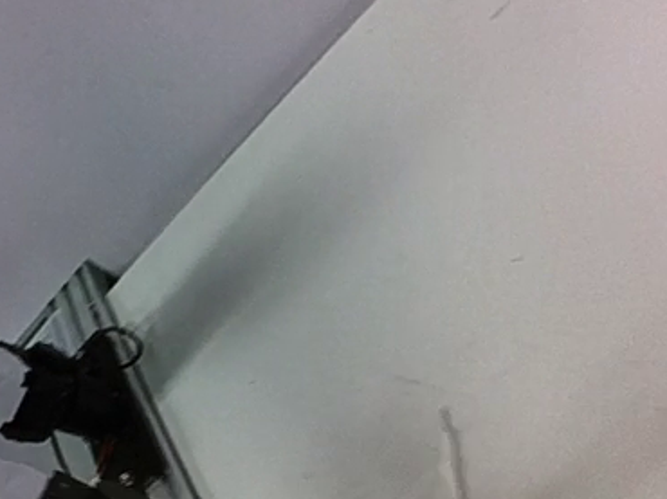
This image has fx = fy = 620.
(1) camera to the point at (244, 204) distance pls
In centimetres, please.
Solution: The camera is 63.5 cm from the point at (244, 204).
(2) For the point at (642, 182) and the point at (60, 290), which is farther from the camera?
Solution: That's the point at (60, 290).
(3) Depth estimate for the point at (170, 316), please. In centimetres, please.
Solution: Roughly 62.4 cm from the viewpoint.
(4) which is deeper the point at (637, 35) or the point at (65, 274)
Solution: The point at (65, 274), by depth.
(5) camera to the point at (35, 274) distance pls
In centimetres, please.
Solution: I'd say 66.6 cm.
